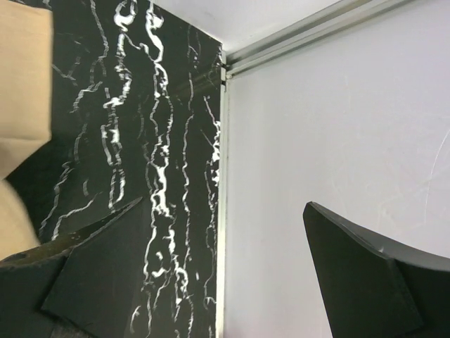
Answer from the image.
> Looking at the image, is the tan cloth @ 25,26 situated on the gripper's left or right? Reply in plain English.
In the photo, the tan cloth @ 25,26 is found to the left of the gripper.
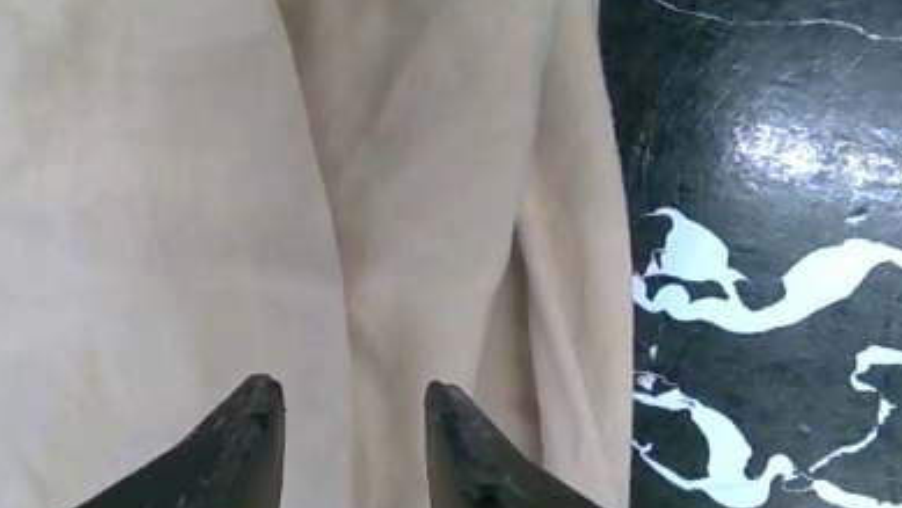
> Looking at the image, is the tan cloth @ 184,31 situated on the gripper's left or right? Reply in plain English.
In the photo, the tan cloth @ 184,31 is found to the left of the gripper.
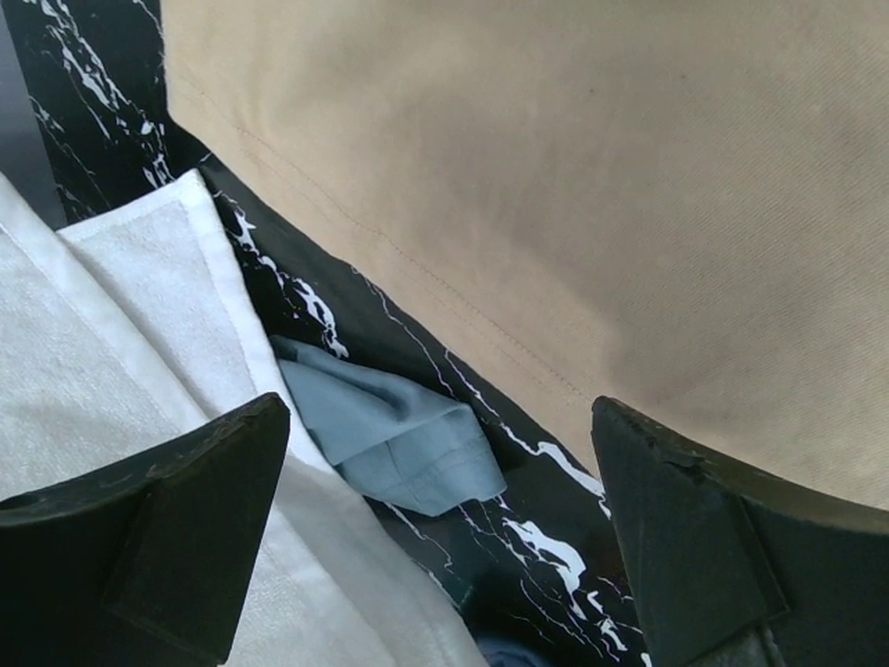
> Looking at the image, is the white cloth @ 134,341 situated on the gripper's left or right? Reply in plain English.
In the photo, the white cloth @ 134,341 is found to the left of the gripper.
